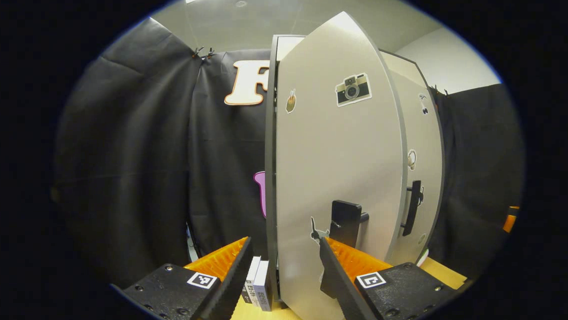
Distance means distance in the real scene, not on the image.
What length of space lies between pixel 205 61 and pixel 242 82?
1.103ft

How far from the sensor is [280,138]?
31.4cm

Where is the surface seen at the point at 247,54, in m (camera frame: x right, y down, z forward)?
(-0.195, -0.641, 0.655)

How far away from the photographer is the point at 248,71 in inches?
25.42

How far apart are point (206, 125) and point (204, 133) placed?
4.2 cm

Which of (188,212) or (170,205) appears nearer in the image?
(170,205)

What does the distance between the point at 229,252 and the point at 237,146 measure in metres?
0.615

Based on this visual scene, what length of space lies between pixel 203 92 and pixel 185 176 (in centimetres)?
46.3

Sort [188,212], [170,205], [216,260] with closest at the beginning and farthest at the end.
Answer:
1. [216,260]
2. [170,205]
3. [188,212]

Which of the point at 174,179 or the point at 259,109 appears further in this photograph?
the point at 259,109

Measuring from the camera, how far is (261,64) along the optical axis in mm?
649

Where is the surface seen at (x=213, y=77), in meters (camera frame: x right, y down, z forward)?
(-0.355, -0.478, 0.651)

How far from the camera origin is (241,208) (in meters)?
0.678

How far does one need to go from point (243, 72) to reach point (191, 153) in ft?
1.606

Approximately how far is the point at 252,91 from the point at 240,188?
1.634 ft

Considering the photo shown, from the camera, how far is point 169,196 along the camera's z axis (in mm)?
475

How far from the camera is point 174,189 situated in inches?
20.13

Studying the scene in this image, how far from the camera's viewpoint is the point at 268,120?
332 millimetres

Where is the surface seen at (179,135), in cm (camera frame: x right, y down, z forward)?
(-42.9, -12.1, 54.8)

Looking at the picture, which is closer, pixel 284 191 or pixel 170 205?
pixel 284 191

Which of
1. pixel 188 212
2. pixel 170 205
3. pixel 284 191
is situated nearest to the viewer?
pixel 284 191

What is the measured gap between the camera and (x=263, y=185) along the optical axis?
0.680m

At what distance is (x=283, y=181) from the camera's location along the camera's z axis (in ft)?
0.986
